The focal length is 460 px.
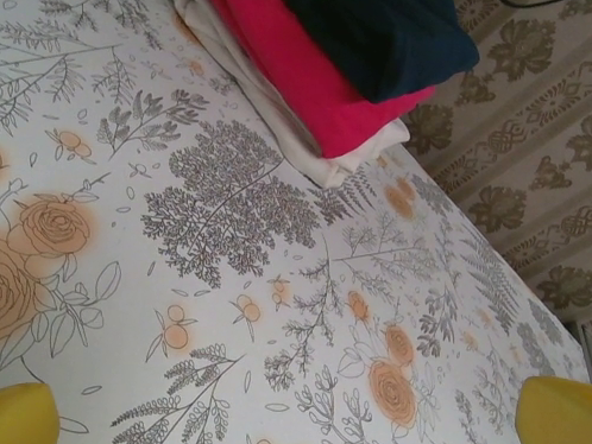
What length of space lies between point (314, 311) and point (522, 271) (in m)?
0.47

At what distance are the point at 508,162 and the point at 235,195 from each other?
0.43 m

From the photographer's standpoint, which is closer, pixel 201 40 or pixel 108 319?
pixel 108 319

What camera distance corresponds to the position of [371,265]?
34.1 cm

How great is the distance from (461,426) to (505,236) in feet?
1.26

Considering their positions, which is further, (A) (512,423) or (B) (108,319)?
(A) (512,423)

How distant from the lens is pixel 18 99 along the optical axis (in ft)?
0.69

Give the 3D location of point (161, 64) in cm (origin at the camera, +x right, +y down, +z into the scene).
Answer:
(-9.0, -10.5, 30.8)

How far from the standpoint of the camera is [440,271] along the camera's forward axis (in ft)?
1.37

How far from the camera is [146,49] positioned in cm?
30.7

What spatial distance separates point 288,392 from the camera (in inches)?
8.53

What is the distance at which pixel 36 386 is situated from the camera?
3.37 inches

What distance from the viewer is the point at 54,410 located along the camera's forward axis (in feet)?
0.30

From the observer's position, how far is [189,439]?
170 millimetres

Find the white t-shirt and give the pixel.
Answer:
(369, 146)

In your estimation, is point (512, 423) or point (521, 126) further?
point (521, 126)

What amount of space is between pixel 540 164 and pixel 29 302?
0.58 m

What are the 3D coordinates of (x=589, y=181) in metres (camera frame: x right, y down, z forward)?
(0.346, -0.048, 0.558)
